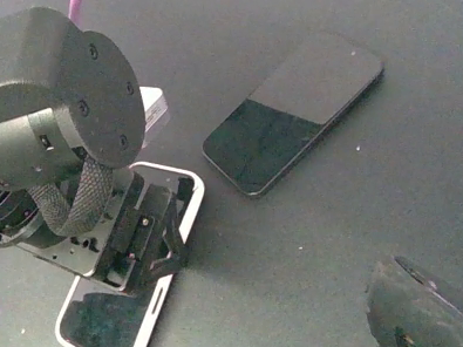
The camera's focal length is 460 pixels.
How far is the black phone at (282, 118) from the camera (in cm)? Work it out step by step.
Actual size ≈ 14.9 cm
Edges: (225, 176), (356, 45)
Size in the image = √((356 - 225)² + (176 - 45)²) = 185 px
Depth = focal length × actual size / size in the image = 460 × 14.9 / 185 = 37.0 cm
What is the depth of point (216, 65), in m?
0.424
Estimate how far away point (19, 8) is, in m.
0.623
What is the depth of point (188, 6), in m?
0.481
